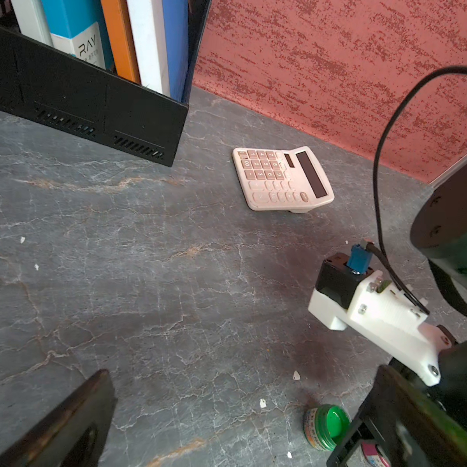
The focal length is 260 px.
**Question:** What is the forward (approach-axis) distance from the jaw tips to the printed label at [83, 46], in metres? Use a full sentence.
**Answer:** The forward offset of the printed label at [83, 46] from the gripper's fingertips along the gripper's pointing direction is 0.258 m.

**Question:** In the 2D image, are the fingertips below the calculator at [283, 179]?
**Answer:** Yes.

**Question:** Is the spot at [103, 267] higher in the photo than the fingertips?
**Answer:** Yes.

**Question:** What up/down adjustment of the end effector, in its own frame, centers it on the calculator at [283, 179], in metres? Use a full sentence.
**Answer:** The TCP, moving up or down in the gripper's own frame to center on the calculator at [283, 179], needs to go 0.032 m down.

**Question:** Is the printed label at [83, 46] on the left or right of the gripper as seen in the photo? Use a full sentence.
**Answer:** For alignment with the printed label at [83, 46], the direction of travel is left.

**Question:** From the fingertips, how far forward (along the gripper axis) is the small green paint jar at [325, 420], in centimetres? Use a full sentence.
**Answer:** Along the tool axis, the small green paint jar at [325, 420] sits beyond the tool tip by 7.4 cm.

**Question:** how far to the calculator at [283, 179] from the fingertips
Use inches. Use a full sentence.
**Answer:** The calculator at [283, 179] lies roughly 13.9 in from the fingertips.

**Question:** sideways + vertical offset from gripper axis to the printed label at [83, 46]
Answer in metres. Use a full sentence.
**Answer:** Aligning the claw with the printed label at [83, 46] in the gripper's frame takes 0.164 m to the left and 0.126 m up.

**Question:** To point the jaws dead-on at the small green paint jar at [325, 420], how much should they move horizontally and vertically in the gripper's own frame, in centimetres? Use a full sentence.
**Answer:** Aligning the claw with the small green paint jar at [325, 420] in the gripper's own frame takes 7.2 cm to the right and 15.7 cm down.

